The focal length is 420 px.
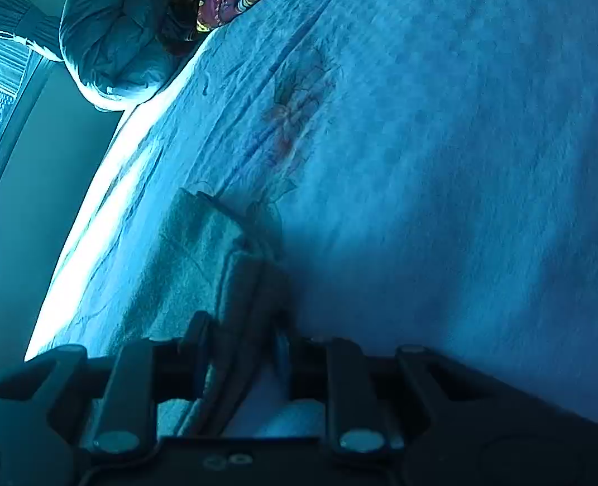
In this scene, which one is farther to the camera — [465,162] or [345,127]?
[345,127]

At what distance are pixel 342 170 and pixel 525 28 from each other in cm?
8.9

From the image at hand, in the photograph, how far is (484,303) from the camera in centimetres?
9.5

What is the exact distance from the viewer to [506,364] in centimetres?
8.4

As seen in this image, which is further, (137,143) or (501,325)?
(137,143)

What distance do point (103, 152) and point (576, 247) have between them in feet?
6.010

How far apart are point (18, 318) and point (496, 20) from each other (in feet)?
6.514

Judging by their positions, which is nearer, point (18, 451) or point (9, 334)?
point (18, 451)

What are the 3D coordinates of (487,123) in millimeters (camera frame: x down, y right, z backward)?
(-34, 57, -111)

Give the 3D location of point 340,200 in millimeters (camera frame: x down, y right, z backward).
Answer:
(-16, 16, -156)

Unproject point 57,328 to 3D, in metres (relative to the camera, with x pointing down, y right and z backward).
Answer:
(0.153, -0.410, -0.618)

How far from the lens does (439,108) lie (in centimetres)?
13.0

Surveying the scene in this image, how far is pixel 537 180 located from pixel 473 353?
0.045 m

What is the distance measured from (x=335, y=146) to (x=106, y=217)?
0.511 meters

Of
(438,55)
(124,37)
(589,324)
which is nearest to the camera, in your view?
(589,324)

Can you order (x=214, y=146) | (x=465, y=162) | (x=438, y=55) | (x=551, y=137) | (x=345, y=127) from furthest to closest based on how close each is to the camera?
1. (x=214, y=146)
2. (x=345, y=127)
3. (x=438, y=55)
4. (x=465, y=162)
5. (x=551, y=137)

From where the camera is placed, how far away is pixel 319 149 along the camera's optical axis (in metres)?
0.184

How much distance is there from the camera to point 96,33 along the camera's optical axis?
1.949ft

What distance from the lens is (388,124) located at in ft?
0.488

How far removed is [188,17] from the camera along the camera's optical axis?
567 mm

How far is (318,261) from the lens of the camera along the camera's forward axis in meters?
0.151

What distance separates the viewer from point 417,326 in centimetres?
10.8

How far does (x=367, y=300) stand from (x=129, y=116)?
1.061 m
